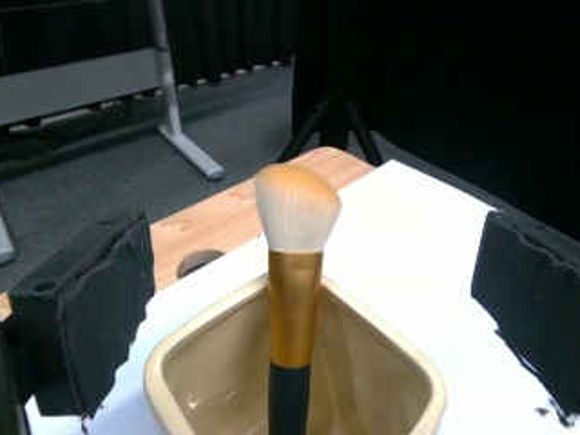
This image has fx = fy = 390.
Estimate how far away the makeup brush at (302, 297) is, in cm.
15.8
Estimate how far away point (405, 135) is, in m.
1.39
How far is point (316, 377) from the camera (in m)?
0.20
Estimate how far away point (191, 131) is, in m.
1.80
